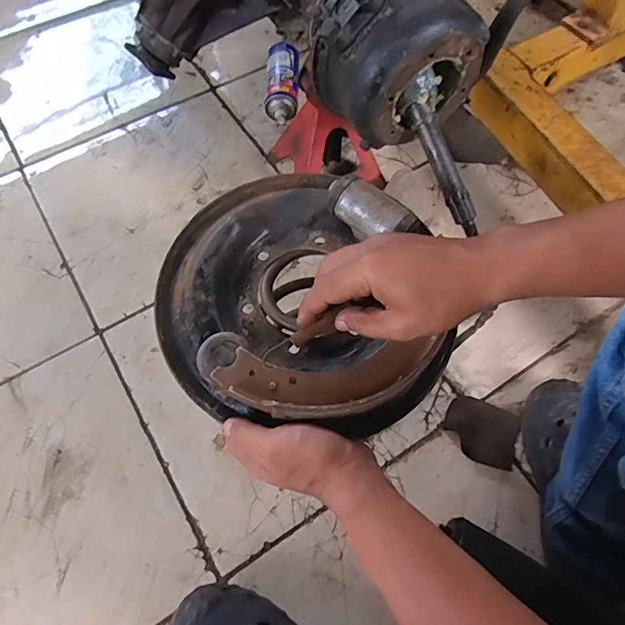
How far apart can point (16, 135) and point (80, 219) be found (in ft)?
0.87

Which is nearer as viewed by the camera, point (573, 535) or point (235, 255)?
point (235, 255)

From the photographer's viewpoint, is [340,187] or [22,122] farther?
[22,122]

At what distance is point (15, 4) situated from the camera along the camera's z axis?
113.3cm

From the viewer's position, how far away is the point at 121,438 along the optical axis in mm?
678

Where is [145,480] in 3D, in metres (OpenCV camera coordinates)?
(-0.227, 0.228, 0.654)

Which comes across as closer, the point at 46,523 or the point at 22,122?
the point at 46,523

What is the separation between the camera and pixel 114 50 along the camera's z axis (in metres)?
1.05

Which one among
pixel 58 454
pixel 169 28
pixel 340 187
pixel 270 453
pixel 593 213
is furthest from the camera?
pixel 169 28

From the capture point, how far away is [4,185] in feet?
2.88

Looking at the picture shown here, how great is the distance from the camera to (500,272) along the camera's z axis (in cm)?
30.3

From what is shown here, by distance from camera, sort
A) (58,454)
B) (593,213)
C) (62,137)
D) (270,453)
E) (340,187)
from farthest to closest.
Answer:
1. (62,137)
2. (58,454)
3. (340,187)
4. (270,453)
5. (593,213)

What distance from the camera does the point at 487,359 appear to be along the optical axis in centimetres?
74.8

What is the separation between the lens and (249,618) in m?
0.53

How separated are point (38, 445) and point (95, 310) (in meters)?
0.22

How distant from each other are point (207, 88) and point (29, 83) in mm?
367

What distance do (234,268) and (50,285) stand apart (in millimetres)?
493

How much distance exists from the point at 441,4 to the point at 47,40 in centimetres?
95.8

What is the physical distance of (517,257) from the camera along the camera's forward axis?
30.2 centimetres

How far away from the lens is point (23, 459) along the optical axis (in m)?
0.67

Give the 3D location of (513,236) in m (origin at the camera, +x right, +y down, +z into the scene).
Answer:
(0.129, -0.049, 0.310)

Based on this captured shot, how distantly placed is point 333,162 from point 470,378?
1.501ft

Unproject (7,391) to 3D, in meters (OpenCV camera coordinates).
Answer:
(-0.448, 0.116, 0.709)
